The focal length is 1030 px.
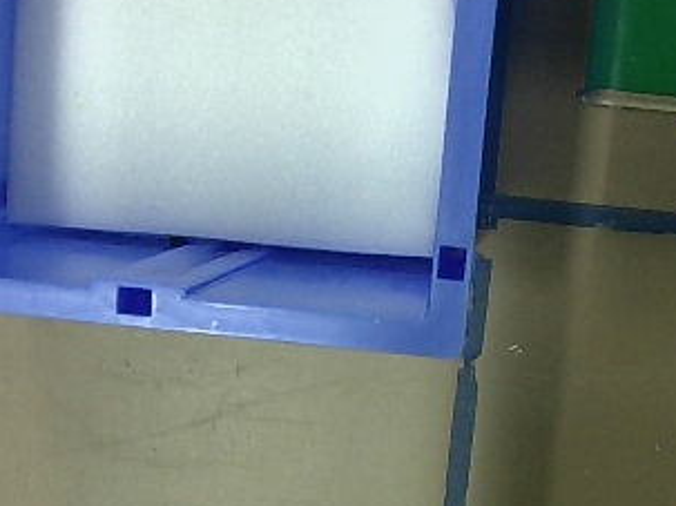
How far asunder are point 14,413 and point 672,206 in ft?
1.007

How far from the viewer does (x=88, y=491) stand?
0.482m

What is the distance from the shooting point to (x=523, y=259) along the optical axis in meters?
0.443

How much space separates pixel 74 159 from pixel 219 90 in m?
0.064

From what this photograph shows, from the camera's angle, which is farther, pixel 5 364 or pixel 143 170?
pixel 5 364

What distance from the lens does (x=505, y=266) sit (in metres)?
0.445

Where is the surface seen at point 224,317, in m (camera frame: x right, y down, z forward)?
(-0.034, 0.020, 0.321)

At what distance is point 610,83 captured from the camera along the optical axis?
1.193 feet

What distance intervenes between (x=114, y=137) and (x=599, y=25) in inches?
7.55

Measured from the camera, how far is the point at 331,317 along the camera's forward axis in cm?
31.7

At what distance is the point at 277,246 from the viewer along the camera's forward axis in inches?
16.76

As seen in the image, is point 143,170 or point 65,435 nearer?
point 143,170

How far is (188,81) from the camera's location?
16.61 inches

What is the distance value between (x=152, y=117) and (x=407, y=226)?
108 millimetres

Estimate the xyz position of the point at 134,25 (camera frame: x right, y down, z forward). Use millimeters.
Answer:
(-77, -87, 424)

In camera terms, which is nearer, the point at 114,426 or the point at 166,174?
the point at 166,174

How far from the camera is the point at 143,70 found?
1.391 ft

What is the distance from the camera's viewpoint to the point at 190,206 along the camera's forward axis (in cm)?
42.4

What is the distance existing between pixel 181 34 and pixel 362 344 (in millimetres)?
168

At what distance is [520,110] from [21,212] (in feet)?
0.678

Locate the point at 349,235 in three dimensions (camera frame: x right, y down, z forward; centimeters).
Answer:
(0.5, -0.7, 41.6)
